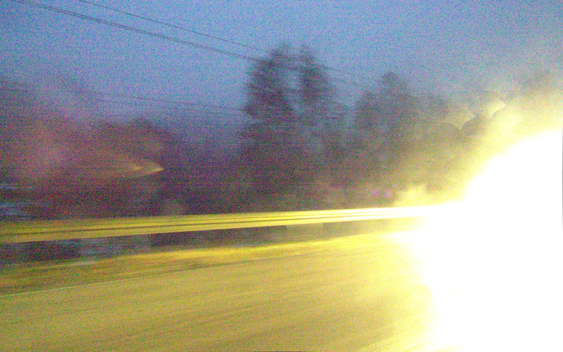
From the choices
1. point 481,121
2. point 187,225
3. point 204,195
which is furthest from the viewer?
point 204,195

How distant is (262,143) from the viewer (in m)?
27.8

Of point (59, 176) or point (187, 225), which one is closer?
point (187, 225)

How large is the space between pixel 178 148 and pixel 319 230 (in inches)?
2271

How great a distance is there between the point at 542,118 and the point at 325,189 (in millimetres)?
34070

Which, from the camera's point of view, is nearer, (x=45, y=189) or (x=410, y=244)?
(x=410, y=244)

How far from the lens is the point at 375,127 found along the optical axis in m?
33.0

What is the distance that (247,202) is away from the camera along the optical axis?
2375cm

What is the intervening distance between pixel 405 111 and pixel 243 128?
1302cm

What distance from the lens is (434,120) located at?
40452 millimetres

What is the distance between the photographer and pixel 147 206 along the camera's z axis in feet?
62.5

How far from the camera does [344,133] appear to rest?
35316 mm

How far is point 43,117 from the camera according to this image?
9.55 metres

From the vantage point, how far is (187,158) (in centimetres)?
7249

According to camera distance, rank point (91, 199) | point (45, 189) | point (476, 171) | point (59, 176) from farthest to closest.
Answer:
point (91, 199) > point (59, 176) > point (45, 189) > point (476, 171)

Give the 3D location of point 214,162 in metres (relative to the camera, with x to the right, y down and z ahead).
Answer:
(-18.62, -4.11, 78.18)

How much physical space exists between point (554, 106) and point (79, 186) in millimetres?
65181

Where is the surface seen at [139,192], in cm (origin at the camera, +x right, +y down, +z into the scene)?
(-1169, 114, 2339)

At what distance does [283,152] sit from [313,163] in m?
3.81

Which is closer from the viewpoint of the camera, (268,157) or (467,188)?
(467,188)

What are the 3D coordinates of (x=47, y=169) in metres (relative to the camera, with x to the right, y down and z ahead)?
(-16.47, -0.57, 20.08)

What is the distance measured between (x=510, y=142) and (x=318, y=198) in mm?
36241

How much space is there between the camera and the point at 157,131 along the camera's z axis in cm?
7116
